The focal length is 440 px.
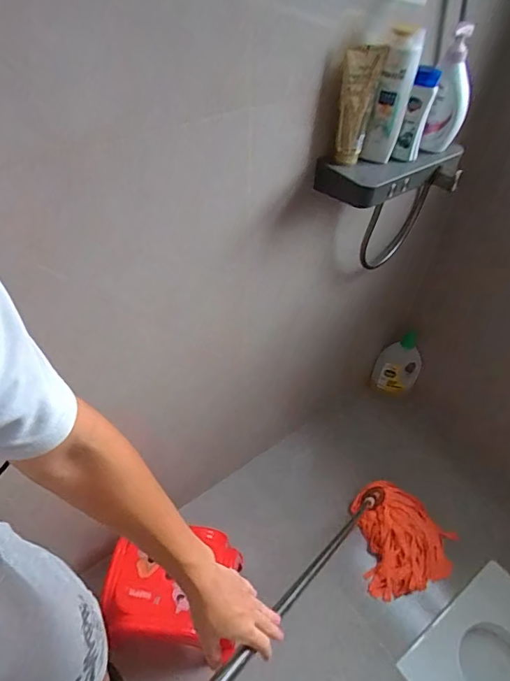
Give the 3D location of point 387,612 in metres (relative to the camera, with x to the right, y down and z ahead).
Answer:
(0.388, 0.797, 1.281)

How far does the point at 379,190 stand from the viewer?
0.822 metres

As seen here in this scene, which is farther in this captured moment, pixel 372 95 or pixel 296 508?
pixel 296 508

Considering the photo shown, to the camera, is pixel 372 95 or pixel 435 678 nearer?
pixel 372 95

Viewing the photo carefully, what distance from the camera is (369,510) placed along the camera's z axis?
1.381 m

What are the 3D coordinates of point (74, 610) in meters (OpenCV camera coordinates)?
(-0.261, 0.391, 0.633)

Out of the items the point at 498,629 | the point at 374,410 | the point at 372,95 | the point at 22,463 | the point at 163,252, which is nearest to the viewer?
the point at 22,463

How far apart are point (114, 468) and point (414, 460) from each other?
156.1cm

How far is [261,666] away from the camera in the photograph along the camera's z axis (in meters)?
1.209

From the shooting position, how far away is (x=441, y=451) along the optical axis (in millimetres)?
1683

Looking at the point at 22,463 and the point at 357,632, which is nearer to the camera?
the point at 22,463

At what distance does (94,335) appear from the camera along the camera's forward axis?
148.7cm

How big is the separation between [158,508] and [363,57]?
72.1 cm

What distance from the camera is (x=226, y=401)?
163.6cm

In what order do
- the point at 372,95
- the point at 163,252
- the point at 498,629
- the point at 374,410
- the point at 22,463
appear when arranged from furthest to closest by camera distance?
the point at 374,410 → the point at 498,629 → the point at 163,252 → the point at 372,95 → the point at 22,463

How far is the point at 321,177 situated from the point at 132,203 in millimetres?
457

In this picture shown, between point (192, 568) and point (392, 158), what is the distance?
78.9 centimetres

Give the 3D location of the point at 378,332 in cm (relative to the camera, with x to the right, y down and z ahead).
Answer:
(47.0, -3.1, 166.7)

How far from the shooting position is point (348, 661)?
1.213 meters

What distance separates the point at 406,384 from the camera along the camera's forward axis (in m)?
1.701

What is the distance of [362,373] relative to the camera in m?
1.759

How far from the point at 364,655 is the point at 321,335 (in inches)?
36.25

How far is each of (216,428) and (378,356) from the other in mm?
688
